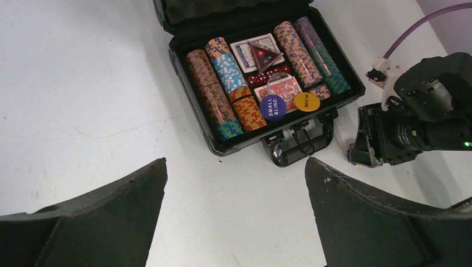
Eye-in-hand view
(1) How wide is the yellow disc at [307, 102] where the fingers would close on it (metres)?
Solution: 0.046 metres
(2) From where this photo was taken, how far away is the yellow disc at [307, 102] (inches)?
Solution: 17.0 inches
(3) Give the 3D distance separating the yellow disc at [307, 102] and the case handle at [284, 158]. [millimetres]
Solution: 111 millimetres
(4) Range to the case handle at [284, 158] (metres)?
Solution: 0.411 metres
